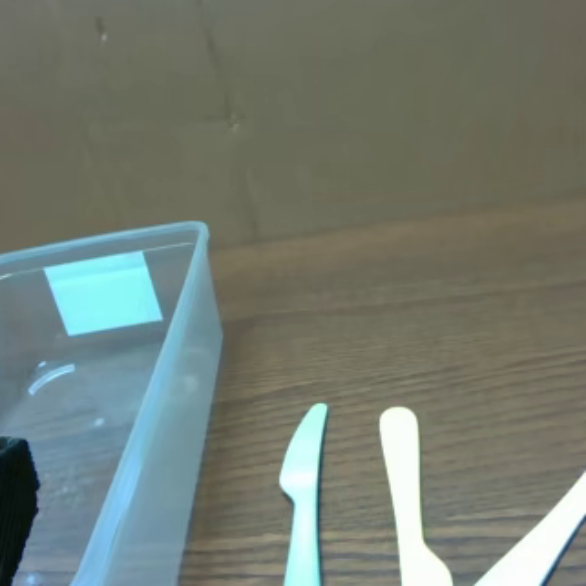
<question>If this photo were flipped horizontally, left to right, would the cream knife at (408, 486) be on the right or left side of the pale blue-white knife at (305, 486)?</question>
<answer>left</answer>
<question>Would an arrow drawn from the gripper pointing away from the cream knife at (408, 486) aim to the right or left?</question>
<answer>left</answer>
